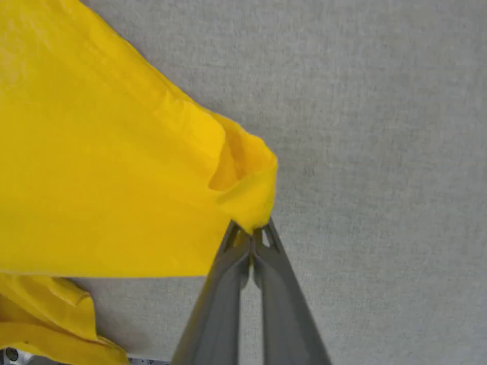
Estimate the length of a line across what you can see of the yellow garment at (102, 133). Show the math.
True size ≈ 15.9 cm
Endpoints: (102, 21), (102, 276)
Size in the image = 276 - 21 = 255 px
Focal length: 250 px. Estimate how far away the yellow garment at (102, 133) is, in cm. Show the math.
Distance from the camera = focal length · true size / size in the image = 250 · 15.9 / 255 = 15.6 cm
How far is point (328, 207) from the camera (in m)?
0.162
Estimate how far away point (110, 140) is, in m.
0.151
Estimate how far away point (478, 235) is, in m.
0.173
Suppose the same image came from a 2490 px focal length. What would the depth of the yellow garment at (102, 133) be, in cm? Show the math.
Distance from the camera = focal length · true size / size in the image = 2490 · 15.9 / 255 = 155.3 cm
